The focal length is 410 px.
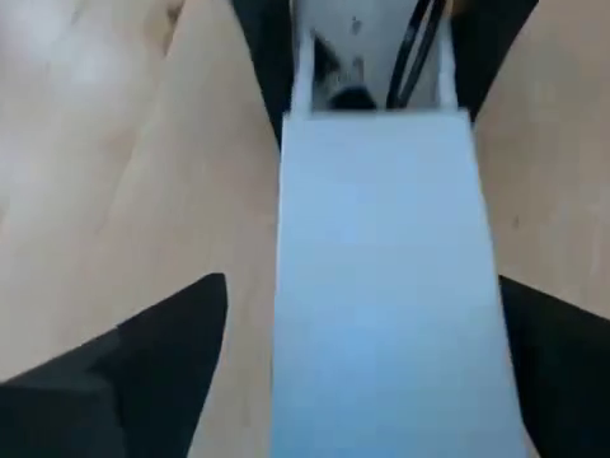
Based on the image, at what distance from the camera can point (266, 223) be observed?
6.15 inches

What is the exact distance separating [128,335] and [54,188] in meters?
0.126

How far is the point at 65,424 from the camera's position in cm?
4.8

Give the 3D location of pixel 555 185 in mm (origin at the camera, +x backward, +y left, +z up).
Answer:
(-154, -95, 17)

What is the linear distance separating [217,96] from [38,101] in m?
0.083

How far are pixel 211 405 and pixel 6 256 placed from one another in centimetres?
9.9

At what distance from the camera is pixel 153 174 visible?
16.8cm

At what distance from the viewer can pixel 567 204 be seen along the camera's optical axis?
15.1 centimetres

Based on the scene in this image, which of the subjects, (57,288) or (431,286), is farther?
(57,288)

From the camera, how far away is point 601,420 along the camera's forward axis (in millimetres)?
66

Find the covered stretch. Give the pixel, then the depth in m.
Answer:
(385, 280), 0.089 m

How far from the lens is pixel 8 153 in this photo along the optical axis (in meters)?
0.178

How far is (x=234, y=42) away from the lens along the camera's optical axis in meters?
0.195

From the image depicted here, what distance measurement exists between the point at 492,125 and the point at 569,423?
4.92 inches

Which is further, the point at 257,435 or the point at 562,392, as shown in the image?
the point at 257,435

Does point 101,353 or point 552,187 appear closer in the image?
point 101,353

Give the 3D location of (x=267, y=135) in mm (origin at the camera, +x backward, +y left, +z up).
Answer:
(-172, 15, 39)

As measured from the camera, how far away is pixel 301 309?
87 millimetres
